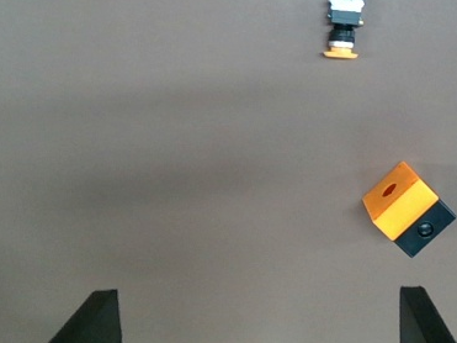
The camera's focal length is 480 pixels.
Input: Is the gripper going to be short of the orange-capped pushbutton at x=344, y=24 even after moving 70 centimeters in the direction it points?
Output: No
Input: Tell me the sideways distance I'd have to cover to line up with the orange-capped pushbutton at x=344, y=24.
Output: Right: 7.4 centimeters
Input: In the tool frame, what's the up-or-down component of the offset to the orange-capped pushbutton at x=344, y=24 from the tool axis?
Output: Up: 12.6 centimeters
